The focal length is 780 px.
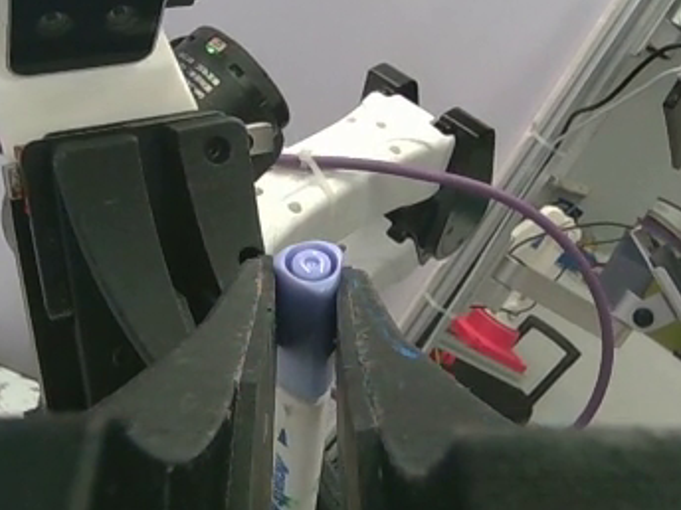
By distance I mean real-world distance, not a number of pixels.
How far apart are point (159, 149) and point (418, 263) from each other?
355 millimetres

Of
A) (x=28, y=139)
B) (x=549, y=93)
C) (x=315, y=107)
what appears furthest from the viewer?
(x=549, y=93)

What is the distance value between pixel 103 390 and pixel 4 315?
0.610m

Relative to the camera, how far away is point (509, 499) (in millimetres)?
34

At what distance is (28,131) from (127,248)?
0.148ft

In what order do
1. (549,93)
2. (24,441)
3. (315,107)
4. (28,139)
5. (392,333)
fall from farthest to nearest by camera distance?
(549,93) > (315,107) > (28,139) > (392,333) > (24,441)

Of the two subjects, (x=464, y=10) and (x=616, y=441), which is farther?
(x=464, y=10)

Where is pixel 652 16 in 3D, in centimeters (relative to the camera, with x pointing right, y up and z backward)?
(31.1, 23.9, -76.6)

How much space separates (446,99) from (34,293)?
2.046 feet

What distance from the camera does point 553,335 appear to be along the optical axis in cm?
216.2

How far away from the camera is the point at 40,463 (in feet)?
0.110

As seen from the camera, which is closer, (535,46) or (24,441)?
(24,441)

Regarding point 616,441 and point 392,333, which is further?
point 392,333

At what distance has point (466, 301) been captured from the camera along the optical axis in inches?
33.15

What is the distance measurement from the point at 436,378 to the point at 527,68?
0.756 meters

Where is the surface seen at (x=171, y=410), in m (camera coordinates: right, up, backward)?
(-0.017, -0.016, -0.080)

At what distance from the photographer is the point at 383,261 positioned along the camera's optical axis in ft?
1.726

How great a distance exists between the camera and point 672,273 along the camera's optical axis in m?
0.738

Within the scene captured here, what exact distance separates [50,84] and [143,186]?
0.041 meters

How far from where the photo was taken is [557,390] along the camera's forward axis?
94.03 inches

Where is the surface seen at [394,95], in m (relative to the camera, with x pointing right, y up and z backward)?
(0.035, 0.102, -0.492)

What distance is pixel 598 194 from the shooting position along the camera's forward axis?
12.390 ft

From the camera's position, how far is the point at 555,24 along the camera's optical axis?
786 mm
